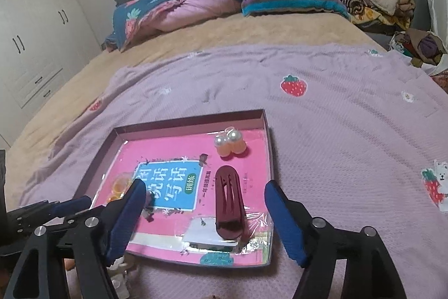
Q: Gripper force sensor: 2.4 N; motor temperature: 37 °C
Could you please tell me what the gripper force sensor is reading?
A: 2.4 N
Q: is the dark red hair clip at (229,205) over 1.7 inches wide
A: No
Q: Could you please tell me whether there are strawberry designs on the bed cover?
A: Yes, there are strawberry designs on the bed cover.
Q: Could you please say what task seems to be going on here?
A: Sorting small accessories in a box
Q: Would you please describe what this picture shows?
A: A gripper with blue-padded jaws is over a bed with a light purple cover, where a shallow box with a pink base holds a dark red clip and other small items.
